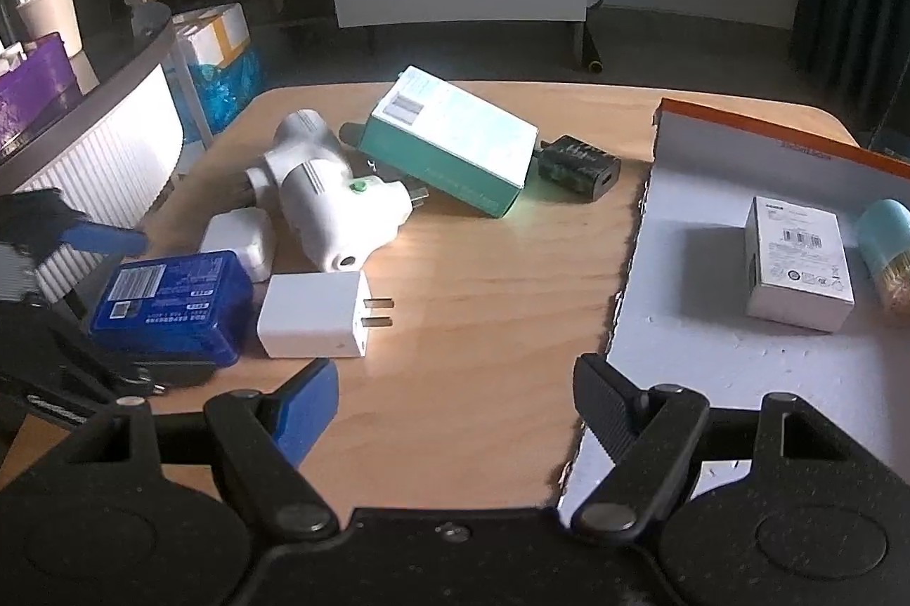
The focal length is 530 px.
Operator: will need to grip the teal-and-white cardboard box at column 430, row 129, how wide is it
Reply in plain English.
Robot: The true width of the teal-and-white cardboard box at column 430, row 129 is 93 millimetres.
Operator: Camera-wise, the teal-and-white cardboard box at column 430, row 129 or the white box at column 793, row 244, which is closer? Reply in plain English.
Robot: Looking at the teal-and-white cardboard box at column 430, row 129 and the white box at column 793, row 244, what sits nearer the lens is the white box.
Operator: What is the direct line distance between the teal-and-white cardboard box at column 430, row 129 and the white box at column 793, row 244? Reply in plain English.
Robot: From the teal-and-white cardboard box at column 430, row 129 to the white box at column 793, row 244 it is 209 millimetres.
